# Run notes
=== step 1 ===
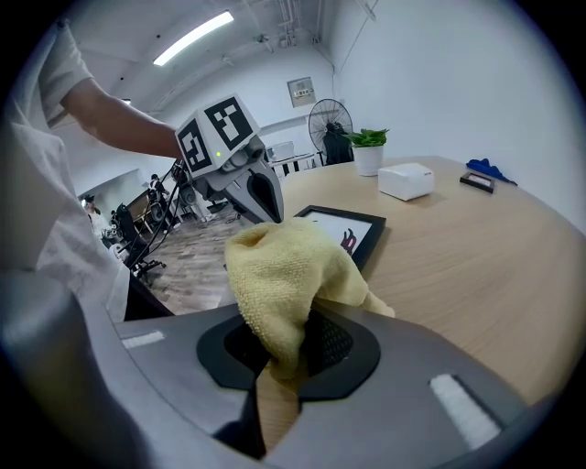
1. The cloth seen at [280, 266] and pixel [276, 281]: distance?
0.8 cm.
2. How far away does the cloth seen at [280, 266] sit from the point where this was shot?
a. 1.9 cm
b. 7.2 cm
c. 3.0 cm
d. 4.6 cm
b. 7.2 cm
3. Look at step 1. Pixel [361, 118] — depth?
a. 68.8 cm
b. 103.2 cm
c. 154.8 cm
c. 154.8 cm
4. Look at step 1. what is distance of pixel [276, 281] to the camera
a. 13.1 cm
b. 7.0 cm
b. 7.0 cm
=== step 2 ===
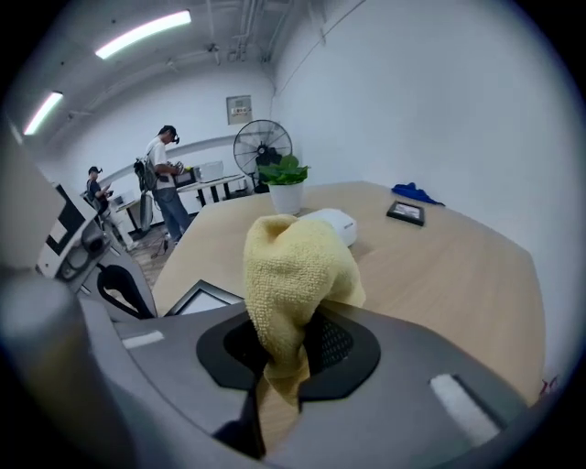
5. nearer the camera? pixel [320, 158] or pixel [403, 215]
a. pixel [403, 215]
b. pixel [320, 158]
a. pixel [403, 215]
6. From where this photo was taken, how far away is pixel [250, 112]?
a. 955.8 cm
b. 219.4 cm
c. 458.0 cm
b. 219.4 cm
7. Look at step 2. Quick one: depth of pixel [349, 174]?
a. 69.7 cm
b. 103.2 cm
b. 103.2 cm
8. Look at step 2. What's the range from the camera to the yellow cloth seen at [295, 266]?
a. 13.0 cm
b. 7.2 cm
b. 7.2 cm
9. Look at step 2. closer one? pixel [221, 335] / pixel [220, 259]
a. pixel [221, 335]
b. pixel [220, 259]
a. pixel [221, 335]
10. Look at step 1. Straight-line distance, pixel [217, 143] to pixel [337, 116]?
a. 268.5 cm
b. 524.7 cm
a. 268.5 cm
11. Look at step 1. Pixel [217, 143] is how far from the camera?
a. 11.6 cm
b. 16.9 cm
a. 11.6 cm
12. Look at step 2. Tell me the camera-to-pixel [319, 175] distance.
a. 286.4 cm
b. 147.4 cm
b. 147.4 cm
